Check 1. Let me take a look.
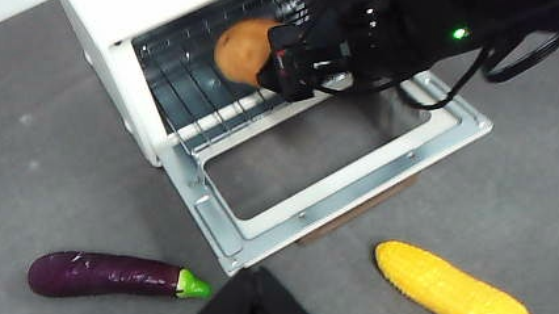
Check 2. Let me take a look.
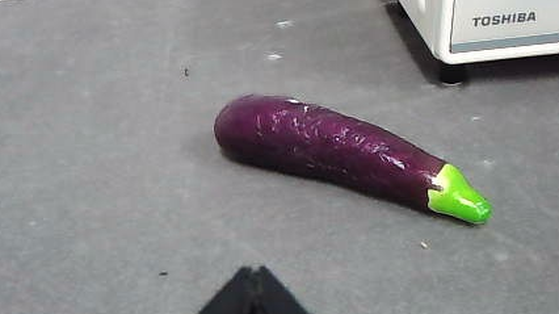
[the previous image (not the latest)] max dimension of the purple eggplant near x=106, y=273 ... 16.0 cm
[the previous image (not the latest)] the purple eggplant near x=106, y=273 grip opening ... 3.6 cm
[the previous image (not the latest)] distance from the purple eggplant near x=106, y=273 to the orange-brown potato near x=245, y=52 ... 23.6 cm
